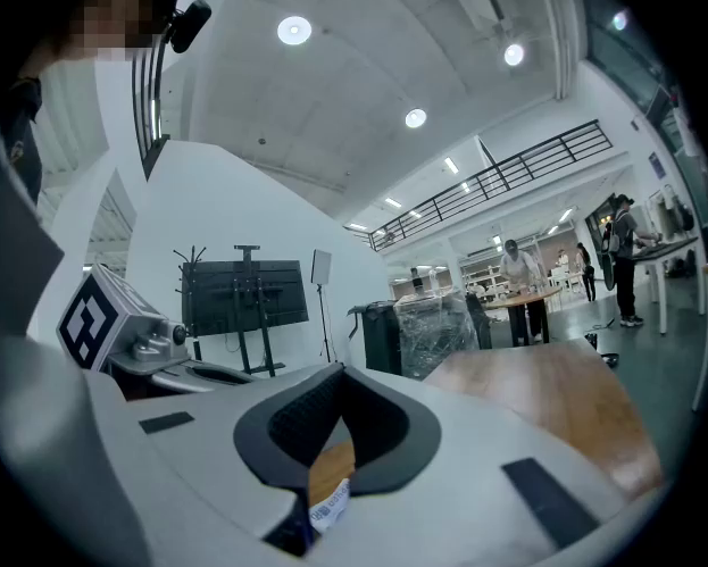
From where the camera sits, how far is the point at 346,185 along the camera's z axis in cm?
579.2

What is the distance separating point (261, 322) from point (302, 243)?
123.5 cm

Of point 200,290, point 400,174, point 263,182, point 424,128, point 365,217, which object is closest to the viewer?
point 200,290

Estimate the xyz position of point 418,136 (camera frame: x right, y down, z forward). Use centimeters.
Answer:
(181.9, -403.9, 372.8)

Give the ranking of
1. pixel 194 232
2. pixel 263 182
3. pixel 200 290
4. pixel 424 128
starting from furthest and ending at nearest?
pixel 424 128 > pixel 263 182 > pixel 194 232 > pixel 200 290

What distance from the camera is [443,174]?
5.284 m

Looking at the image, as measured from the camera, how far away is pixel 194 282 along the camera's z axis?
1.030m

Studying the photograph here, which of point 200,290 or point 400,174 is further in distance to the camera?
point 400,174

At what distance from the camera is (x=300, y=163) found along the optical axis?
175.83 inches

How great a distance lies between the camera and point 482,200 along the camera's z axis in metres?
3.532

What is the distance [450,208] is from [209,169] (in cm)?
526.2

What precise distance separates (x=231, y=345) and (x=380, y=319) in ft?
4.906

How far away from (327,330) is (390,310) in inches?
33.30

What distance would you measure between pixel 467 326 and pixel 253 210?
2.521m

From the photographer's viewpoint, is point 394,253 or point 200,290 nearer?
point 200,290

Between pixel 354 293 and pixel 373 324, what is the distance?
88.5 cm

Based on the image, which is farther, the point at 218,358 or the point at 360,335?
the point at 360,335

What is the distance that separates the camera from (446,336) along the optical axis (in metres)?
1.147

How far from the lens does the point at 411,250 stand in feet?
15.447

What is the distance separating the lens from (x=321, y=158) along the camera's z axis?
4.447m

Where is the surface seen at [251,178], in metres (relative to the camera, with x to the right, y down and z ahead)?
(-1.366, -1.408, 1.878)

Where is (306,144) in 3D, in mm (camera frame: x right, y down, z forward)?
(-1303, -3864, 3897)

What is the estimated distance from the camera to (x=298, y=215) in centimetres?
229.5
